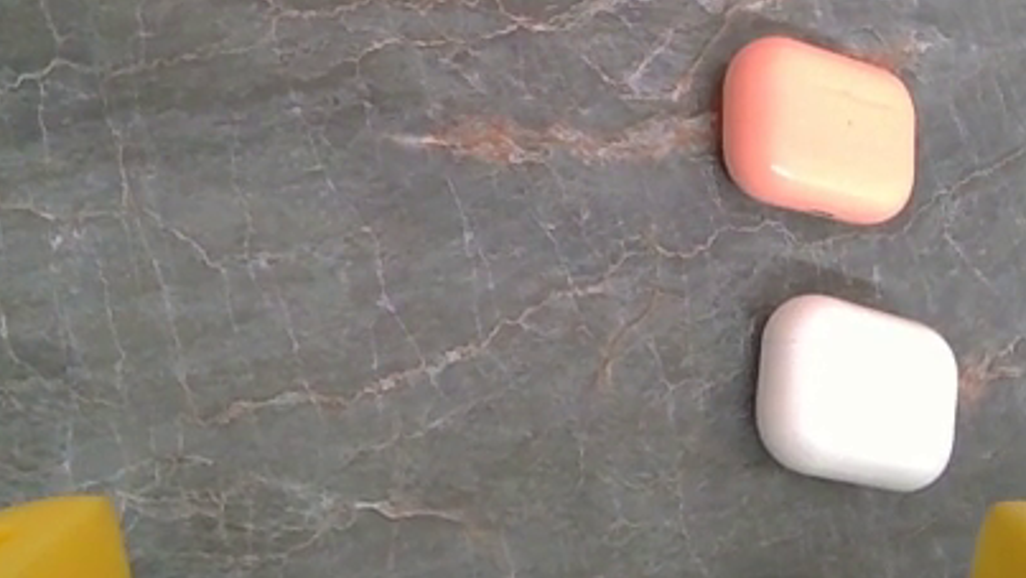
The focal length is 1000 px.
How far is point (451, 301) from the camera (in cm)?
22.3
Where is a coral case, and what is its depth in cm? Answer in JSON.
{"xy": [821, 128], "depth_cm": 25.9}
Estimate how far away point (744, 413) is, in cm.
25.4
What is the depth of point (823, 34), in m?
0.294
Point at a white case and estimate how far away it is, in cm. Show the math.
Pixel: (856, 393)
Edge pixels: (842, 482), (871, 309)
Span in the image = sqrt((871 - 842)^2 + (482 - 309)^2) = 175 px
Physical span: about 4.4 cm
Distance = focal length * physical span / span in the image = 1000 * 4.4 / 175 = 25.1 cm
